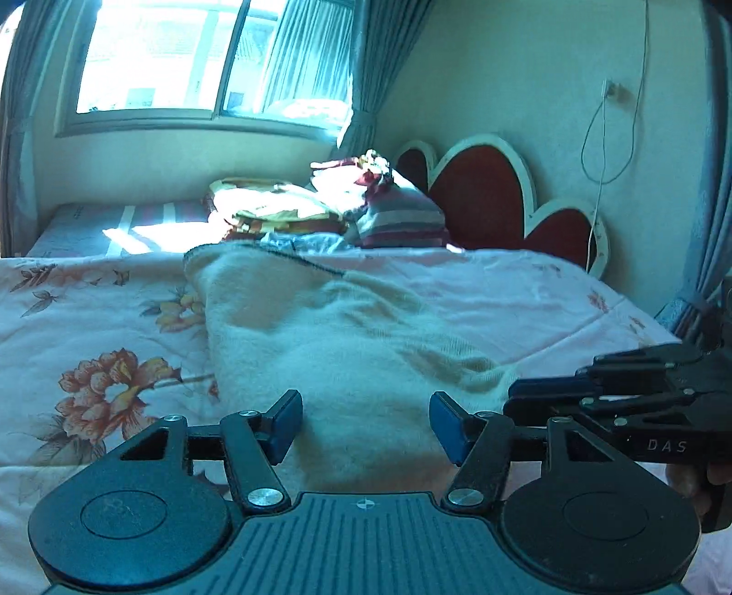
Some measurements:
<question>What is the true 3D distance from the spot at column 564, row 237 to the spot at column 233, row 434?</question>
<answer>approx. 58.0 inches</answer>
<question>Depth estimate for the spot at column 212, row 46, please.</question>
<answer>approx. 49.8 inches</answer>
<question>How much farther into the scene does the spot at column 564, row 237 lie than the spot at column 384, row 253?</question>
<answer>approx. 27.3 inches</answer>
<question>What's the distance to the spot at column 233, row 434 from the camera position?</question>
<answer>approx. 3.4 inches</answer>
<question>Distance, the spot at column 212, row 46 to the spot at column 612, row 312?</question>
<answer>approx. 82.9 inches</answer>
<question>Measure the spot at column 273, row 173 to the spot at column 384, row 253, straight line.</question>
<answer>approx. 60.1 inches</answer>
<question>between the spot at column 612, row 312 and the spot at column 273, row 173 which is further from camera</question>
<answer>the spot at column 273, row 173</answer>
